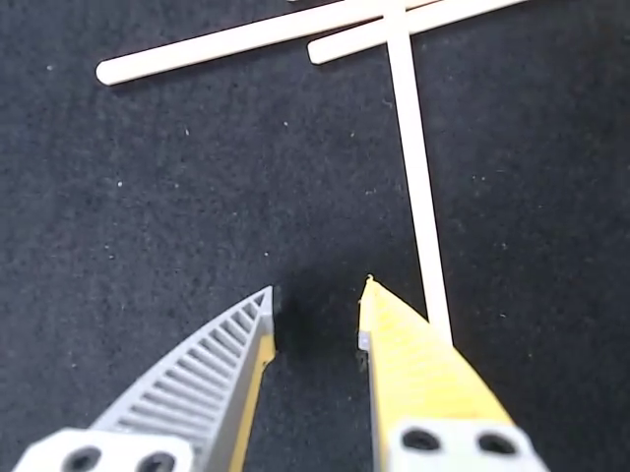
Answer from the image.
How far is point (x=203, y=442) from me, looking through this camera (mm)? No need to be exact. 76 millimetres
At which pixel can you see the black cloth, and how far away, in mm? (x=147, y=197), 126 millimetres
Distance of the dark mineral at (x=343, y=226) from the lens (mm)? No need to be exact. no dark mineral in view
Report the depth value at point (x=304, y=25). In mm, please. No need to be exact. 118 millimetres
